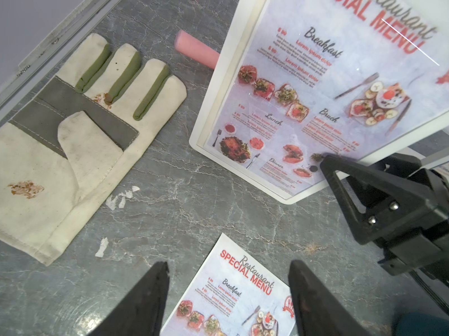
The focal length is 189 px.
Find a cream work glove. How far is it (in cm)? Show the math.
Pixel: (64, 151)
Opposite edges: (22, 108), (116, 185)
Apparent span = √((116 - 22)² + (185 - 108)²) = 122 px
Physical span ≈ 13.4 cm
Depth = focal length × physical span / apparent span = 189 × 13.4 / 122 = 20.8 cm
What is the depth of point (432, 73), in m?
0.118
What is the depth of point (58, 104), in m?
0.229
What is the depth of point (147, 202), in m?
0.236
